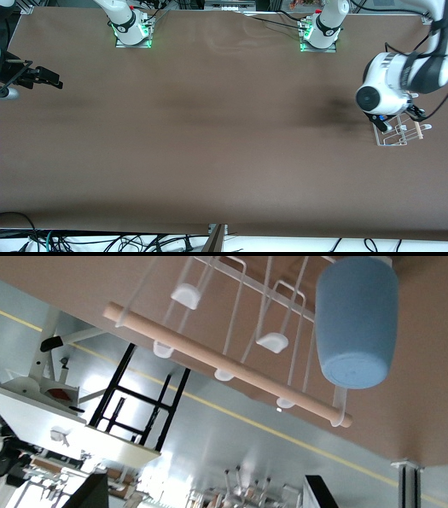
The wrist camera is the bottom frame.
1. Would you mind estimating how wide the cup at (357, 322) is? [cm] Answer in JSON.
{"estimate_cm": 6.8}
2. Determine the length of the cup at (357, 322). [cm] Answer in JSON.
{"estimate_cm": 11.6}
